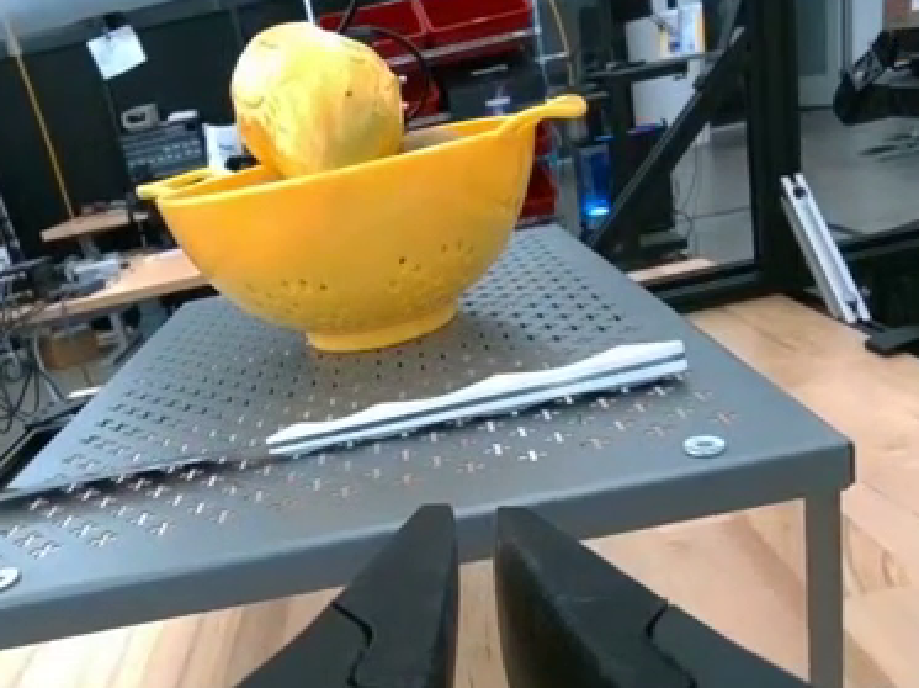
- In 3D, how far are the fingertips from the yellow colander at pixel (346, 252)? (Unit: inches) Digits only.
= 7
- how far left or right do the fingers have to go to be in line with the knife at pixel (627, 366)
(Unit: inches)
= 2 right
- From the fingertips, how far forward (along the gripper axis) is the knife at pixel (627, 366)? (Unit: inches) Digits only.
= 5
